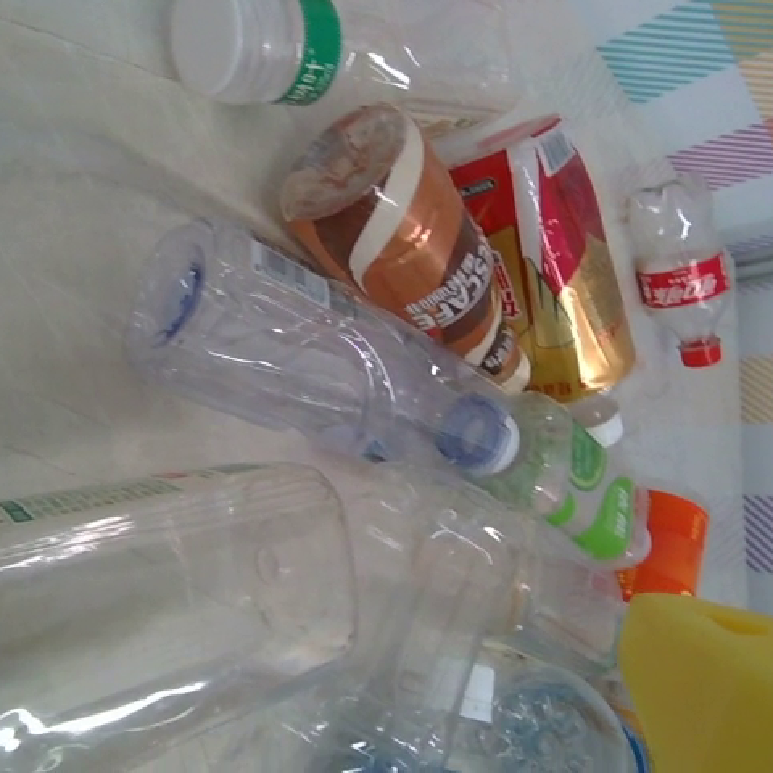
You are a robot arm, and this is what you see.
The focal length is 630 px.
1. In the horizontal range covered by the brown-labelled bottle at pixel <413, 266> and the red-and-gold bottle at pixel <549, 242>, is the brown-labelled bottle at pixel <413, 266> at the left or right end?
left
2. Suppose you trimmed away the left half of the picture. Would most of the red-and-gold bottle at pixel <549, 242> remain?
yes
